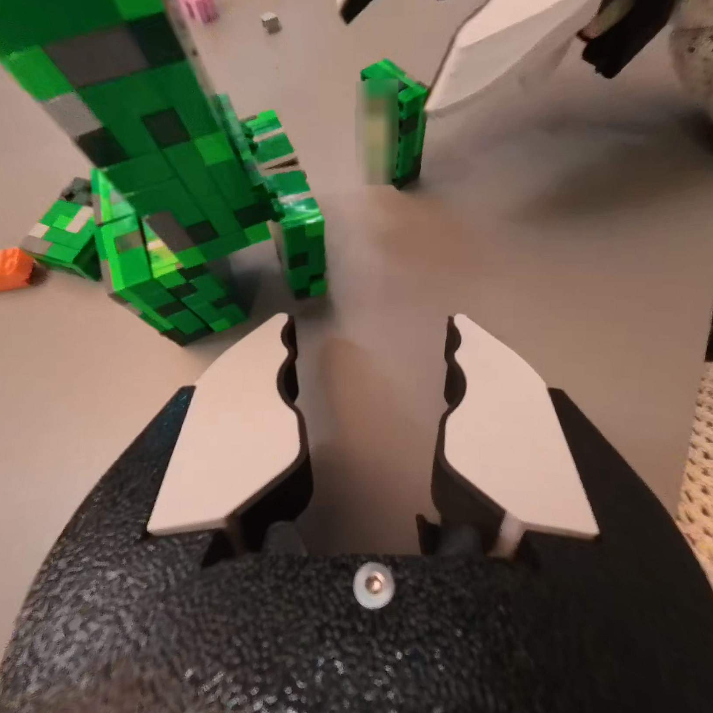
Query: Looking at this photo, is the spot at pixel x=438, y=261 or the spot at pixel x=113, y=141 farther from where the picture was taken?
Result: spot at pixel x=438, y=261
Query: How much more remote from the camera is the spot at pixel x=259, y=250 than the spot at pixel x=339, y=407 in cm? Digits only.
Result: 3.2
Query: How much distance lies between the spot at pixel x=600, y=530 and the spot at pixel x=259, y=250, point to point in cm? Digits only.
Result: 17.9
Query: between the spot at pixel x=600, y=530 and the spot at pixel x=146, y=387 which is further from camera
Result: spot at pixel x=146, y=387
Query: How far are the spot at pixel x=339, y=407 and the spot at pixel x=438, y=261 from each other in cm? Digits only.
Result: 9.0
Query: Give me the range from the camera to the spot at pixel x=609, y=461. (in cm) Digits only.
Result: 7.1
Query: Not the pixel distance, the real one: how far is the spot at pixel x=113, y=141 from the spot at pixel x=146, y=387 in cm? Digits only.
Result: 10.9
